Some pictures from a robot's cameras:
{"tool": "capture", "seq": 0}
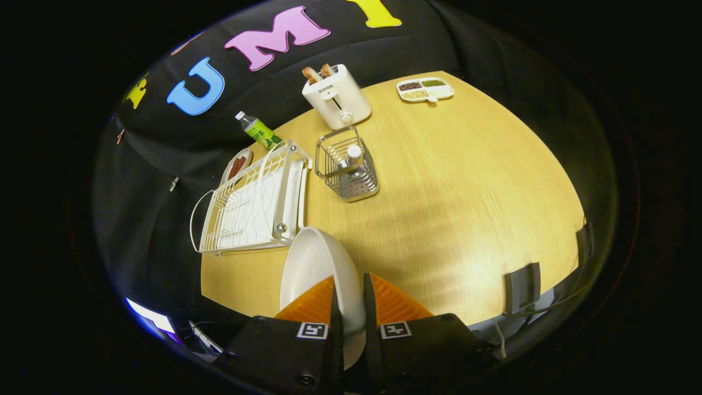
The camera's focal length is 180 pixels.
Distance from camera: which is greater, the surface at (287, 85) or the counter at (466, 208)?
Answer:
the surface at (287, 85)
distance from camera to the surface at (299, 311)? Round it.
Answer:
roughly 8 centimeters
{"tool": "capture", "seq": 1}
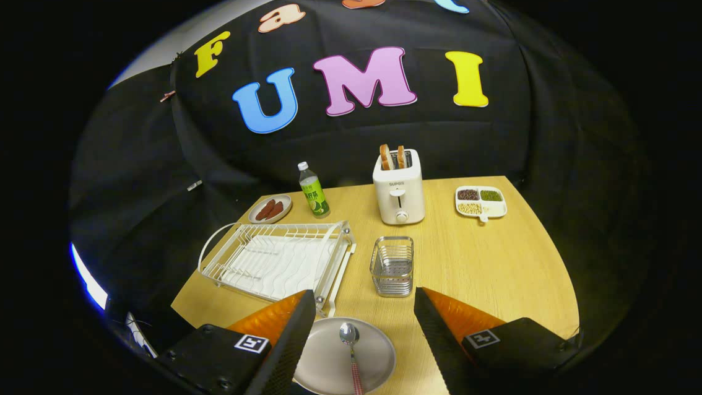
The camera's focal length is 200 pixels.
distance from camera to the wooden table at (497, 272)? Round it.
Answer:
roughly 30 centimeters
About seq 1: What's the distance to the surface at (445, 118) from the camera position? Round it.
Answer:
roughly 66 centimeters
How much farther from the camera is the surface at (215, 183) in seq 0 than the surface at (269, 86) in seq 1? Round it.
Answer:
22 centimeters
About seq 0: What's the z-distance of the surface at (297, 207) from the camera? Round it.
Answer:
roughly 34 centimeters
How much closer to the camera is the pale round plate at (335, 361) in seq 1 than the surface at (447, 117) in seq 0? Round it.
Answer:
8 centimeters
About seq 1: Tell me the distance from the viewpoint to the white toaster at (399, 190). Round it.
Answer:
roughly 46 centimeters
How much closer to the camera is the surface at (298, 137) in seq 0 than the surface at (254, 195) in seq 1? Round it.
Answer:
57 centimeters
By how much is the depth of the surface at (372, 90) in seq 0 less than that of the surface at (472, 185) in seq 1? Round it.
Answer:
11 centimeters
